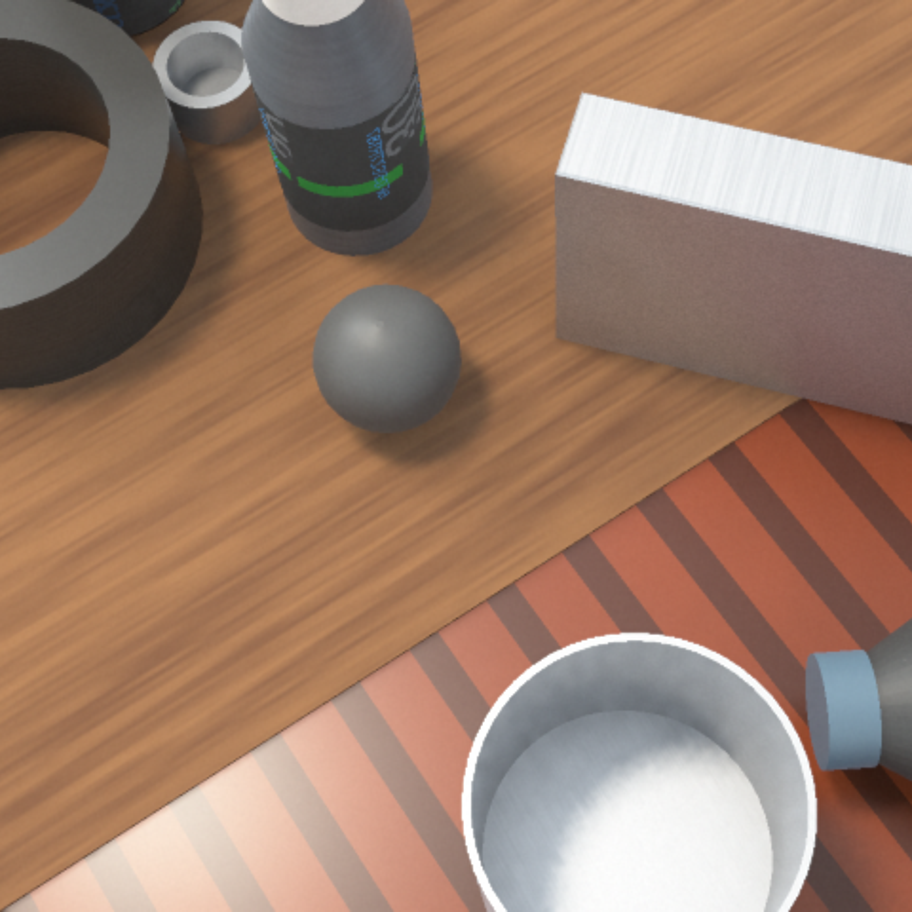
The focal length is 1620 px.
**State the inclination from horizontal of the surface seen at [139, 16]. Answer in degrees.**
90

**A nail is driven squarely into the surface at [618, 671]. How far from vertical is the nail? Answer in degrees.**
90

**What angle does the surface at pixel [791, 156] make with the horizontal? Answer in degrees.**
0

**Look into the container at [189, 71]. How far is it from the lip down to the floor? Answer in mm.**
18

